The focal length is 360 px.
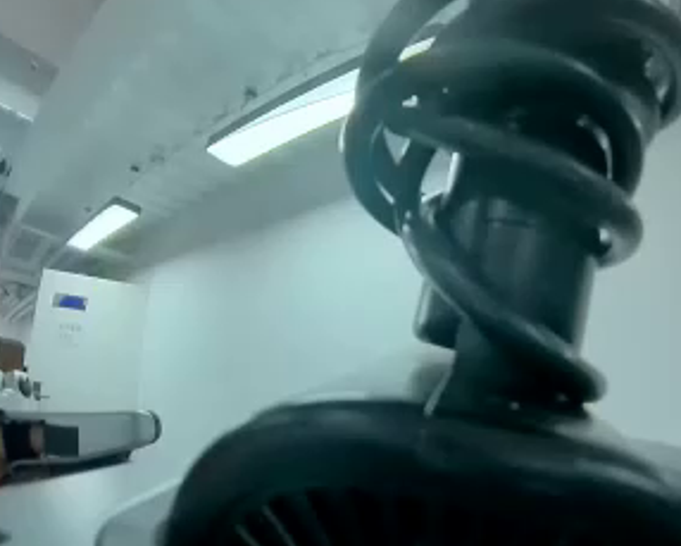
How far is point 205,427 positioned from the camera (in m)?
2.060

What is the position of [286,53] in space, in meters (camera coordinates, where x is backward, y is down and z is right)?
(-1.542, -1.005, -0.285)

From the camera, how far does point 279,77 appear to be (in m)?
1.686

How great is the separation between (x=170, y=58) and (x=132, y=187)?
140.3 centimetres

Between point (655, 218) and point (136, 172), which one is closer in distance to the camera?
point (655, 218)

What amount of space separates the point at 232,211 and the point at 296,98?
4.577 ft

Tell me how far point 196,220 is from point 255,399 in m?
1.578

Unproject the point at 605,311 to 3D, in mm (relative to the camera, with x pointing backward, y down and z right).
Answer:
(-1032, 143, 919)

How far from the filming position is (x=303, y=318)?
1.857 m

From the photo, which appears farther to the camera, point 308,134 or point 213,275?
point 213,275

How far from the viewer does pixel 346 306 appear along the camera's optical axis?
5.641ft

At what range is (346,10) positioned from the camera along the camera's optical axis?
130.2cm

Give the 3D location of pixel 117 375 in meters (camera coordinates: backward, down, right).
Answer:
(-2.542, 0.745, -1.672)

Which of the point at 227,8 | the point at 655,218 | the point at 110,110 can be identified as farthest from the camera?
the point at 110,110

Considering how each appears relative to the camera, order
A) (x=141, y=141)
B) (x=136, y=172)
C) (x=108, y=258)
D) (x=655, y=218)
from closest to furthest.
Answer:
(x=655, y=218) < (x=141, y=141) < (x=136, y=172) < (x=108, y=258)

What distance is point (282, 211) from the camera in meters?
2.222

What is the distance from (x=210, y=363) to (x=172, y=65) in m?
1.642

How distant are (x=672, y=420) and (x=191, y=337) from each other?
258.4 centimetres

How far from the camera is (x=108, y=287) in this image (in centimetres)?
271.1

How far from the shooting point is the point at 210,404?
2.092m

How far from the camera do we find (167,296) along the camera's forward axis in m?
2.742

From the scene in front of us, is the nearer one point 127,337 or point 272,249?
point 272,249

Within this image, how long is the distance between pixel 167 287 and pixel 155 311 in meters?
0.214
